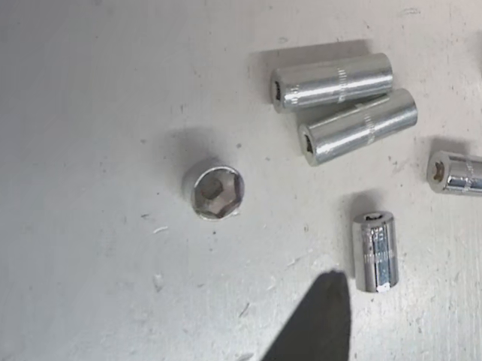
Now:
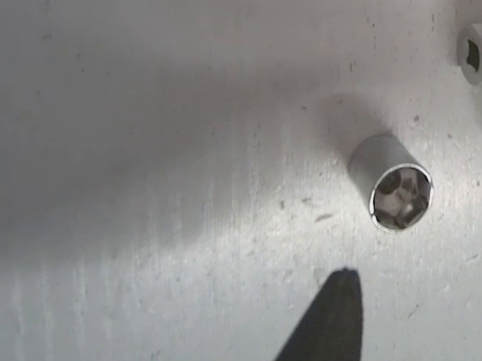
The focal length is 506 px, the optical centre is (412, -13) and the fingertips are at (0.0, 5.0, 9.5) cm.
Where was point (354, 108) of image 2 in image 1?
[186, 140]
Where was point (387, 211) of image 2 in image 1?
[211, 211]
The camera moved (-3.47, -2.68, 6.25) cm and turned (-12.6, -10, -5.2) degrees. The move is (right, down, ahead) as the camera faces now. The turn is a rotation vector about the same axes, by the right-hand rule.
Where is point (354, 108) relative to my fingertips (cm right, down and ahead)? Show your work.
In image 1: (186, 140)
Lens distortion: small
With the camera's turn undone = (186, 140) rotated by (12.6, 10, 5.2) degrees = (285, 4)
Disparity in y = 4 - 108 = -104 px
Pixels from centre = 4 - (-13) = 17 px
Depth = (focal length × move down - pixels from centre × move ahead) / disparity = (506 × (-2.68) - 17 × 6.25) / (-104) = (-1356.08 - 106.25) / (-104) = -1462.33 / (-104) = 14.1 cm
Right of the camera ≈ -1.6 cm
Down from the camera ≈ 3.2 cm
Offset = (right, down, depth) - fingertips = (-1.6, 3.2, 14.1) - (0.0, 5.0, 9.5) = (-1.6, -1.8, 4.6) cm
Is that point where the fingertips would close? no
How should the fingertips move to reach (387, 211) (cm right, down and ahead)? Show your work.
In image 1: (211, 211)
Lens distortion: small
With the camera's turn undone = (211, 211) rotated by (12.6, 10, 5.2) degrees = (305, 67)
Disparity in y = 67 - 211 = -144 px
Pixels from centre = 67 - (-13) = 80 px
Depth = (focal length × move down - pixels from centre × move ahead) / disparity = (506 × (-2.68) - 80 × 6.25) / (-144) = (-1356.08 - 500) / (-144) = -1856.08 / (-144) = 12.9 cm
Right of the camera ≈ -0.7 cm
Down from the camera ≈ 5.3 cm
Offset = (right, down, depth) - fingertips = (-0.7, 5.3, 12.9) - (0.0, 5.0, 9.5) = (-0.7, 0.3, 3.4) cm
Is that point where the fingertips would close? no
